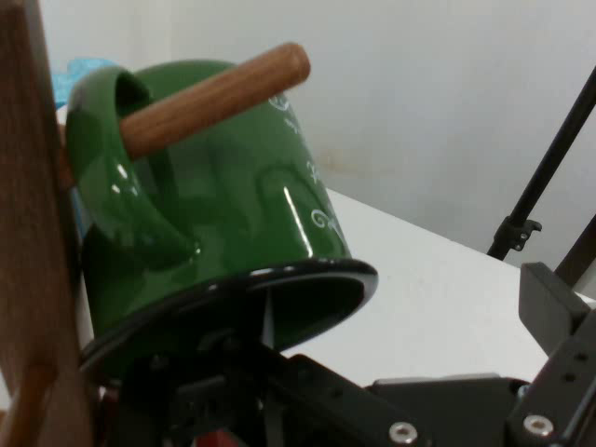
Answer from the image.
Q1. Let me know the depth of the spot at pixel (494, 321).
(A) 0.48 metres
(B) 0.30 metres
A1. A

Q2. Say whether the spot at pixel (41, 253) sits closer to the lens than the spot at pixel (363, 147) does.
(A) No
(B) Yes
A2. B

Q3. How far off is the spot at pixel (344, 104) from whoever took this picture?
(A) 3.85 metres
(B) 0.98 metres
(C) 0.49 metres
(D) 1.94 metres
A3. B

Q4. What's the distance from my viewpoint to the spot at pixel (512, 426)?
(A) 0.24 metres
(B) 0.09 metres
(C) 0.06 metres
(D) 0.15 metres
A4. B

